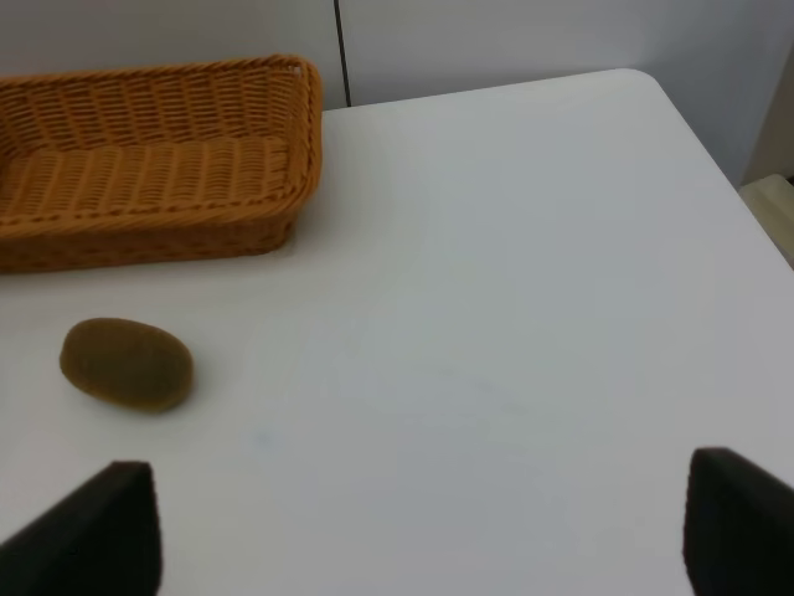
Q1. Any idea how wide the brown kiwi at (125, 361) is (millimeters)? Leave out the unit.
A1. 49

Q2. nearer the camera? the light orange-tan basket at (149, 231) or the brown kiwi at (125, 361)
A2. brown kiwi

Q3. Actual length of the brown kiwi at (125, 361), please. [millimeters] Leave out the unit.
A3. 76

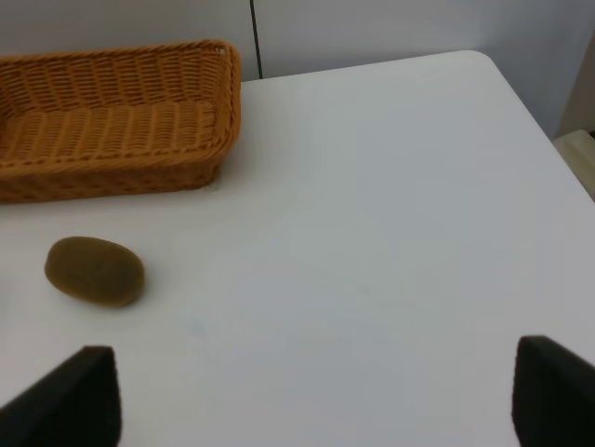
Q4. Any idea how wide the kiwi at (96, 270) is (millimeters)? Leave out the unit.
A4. 49

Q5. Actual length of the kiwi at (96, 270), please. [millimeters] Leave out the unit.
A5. 76

